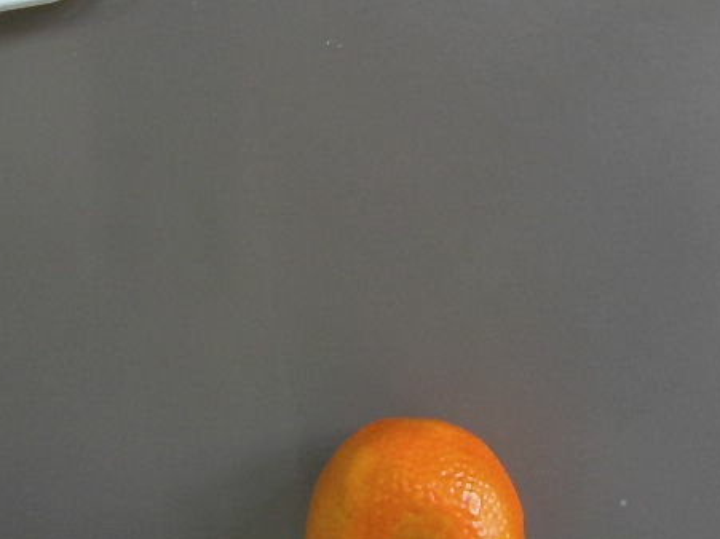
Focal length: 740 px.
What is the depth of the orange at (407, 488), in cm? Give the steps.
Actual size ≈ 6.5 cm
Opposite edges: (315, 488), (514, 488)
Size in pixels = 514 - 315 = 199 px
Distance = focal length × actual size / size in pixels = 740 × 6.5 / 199 = 24.2 cm
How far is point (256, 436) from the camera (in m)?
0.286
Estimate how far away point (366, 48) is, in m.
0.298
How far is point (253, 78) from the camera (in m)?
0.304
